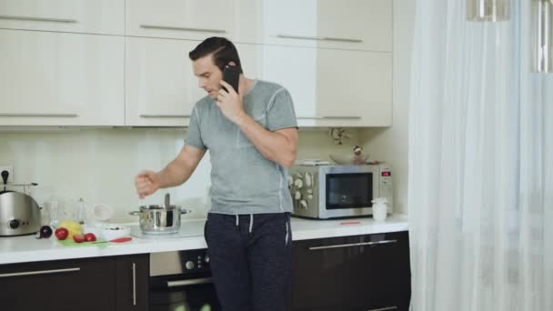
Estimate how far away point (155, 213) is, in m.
2.680
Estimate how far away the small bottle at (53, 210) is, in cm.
297.7
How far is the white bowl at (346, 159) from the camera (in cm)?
335.9
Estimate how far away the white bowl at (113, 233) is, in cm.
259.0
